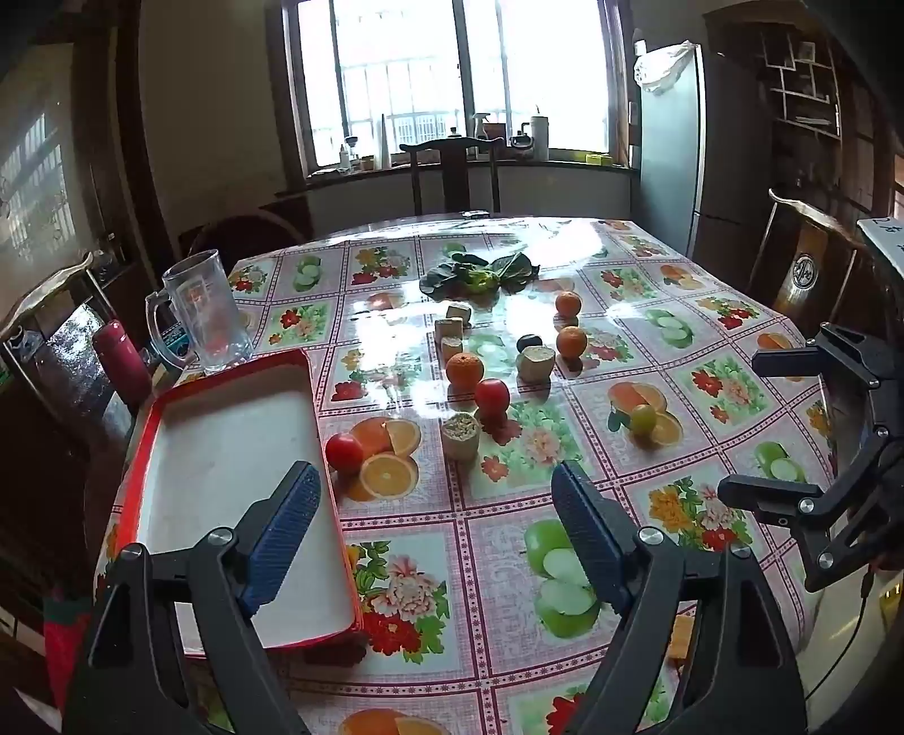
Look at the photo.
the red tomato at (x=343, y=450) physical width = 34 mm.
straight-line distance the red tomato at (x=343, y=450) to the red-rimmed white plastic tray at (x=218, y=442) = 155 mm.
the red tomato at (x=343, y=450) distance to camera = 259 mm.
